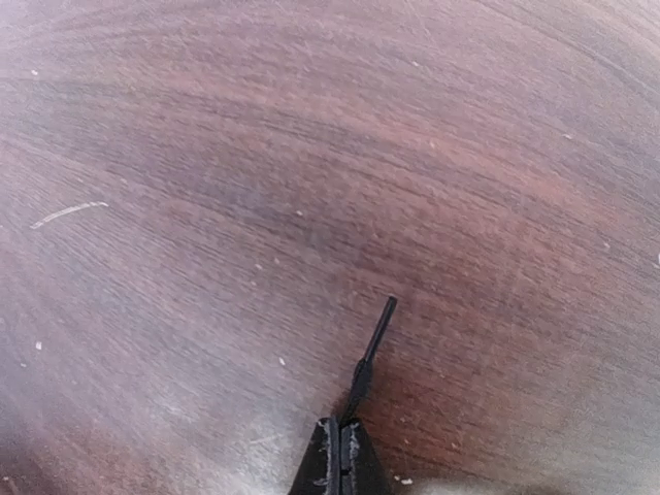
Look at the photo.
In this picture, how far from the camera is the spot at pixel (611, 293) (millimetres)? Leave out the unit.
84
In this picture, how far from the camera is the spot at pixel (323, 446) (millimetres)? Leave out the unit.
74
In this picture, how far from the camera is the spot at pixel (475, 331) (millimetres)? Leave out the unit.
90
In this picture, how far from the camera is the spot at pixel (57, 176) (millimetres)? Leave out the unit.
118
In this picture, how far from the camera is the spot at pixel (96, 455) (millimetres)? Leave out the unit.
105
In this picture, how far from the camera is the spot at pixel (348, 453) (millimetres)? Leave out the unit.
74
